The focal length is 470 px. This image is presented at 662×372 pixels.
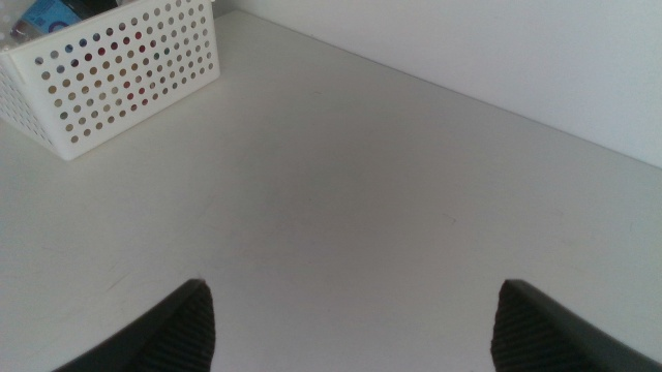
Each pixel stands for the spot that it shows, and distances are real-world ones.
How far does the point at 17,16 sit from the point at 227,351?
492 mm

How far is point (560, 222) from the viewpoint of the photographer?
1.505ft

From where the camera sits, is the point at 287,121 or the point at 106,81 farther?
the point at 287,121

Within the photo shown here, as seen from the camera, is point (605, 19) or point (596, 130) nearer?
point (605, 19)

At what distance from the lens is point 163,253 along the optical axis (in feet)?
1.430

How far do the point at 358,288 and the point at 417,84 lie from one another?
348 mm

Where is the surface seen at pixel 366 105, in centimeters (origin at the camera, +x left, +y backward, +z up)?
(-4.6, -61.2, 10.4)

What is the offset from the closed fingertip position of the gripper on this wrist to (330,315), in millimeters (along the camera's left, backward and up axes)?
(7, -268, -76)

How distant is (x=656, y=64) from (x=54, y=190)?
630 mm

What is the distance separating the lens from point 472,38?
575mm

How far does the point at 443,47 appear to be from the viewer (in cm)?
60.9

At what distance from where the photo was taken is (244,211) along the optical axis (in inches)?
18.72

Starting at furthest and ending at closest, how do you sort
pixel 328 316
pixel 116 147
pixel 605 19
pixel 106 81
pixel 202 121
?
pixel 202 121 > pixel 116 147 > pixel 106 81 > pixel 605 19 > pixel 328 316

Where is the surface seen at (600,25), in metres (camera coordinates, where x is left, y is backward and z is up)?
(-0.273, -0.477, 0.163)

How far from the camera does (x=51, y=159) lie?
53.6cm

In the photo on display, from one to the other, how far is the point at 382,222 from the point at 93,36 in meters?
0.353

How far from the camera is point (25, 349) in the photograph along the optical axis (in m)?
0.366

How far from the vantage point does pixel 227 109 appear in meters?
0.609

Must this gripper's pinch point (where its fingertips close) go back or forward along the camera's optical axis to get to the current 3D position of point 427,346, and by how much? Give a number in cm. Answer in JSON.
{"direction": "forward", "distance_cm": 24.7}

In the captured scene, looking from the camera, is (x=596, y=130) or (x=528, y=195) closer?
(x=528, y=195)

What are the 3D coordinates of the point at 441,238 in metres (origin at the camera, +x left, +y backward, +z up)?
(-0.105, -0.447, -0.050)

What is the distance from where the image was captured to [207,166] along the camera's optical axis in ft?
1.724

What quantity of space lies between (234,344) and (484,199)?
0.283 metres

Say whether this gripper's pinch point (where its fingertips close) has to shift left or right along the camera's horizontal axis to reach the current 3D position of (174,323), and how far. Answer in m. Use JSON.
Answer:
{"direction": "left", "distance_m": 0.037}

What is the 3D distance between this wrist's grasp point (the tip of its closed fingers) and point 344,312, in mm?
280

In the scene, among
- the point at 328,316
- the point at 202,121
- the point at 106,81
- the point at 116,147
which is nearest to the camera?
the point at 328,316

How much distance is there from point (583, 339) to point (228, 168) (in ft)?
1.539
